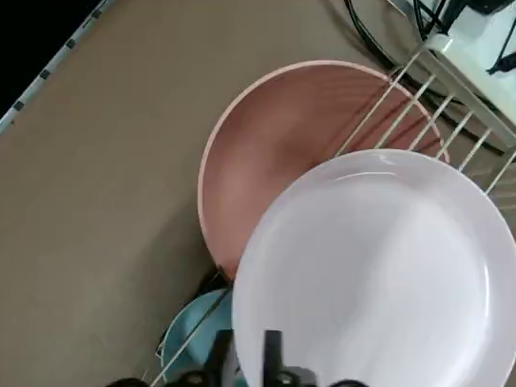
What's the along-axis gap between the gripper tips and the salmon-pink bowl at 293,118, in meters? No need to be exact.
0.19

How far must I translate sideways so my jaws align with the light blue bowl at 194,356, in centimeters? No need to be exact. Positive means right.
-6

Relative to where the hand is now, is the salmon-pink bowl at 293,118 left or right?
right

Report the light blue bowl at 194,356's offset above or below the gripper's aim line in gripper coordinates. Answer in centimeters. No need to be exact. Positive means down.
8

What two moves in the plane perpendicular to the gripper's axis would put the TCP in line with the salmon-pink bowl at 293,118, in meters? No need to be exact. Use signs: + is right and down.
0.03, -0.13

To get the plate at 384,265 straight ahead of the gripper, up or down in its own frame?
up

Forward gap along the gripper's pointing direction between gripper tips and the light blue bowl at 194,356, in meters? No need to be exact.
0.15

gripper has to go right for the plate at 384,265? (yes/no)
yes

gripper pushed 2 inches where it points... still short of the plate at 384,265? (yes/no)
no

